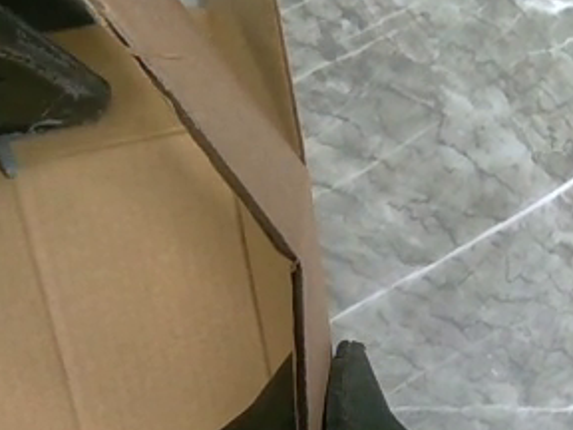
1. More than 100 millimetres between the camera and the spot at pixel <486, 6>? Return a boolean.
True
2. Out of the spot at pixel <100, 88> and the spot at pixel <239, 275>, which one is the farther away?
The spot at pixel <239, 275>
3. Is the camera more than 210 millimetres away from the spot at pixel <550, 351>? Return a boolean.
True
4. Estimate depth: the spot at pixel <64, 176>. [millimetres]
Around 220 millimetres
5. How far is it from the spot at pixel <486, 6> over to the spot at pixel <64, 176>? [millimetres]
Around 141 millimetres
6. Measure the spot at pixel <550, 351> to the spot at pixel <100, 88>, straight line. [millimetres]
Around 187 millimetres
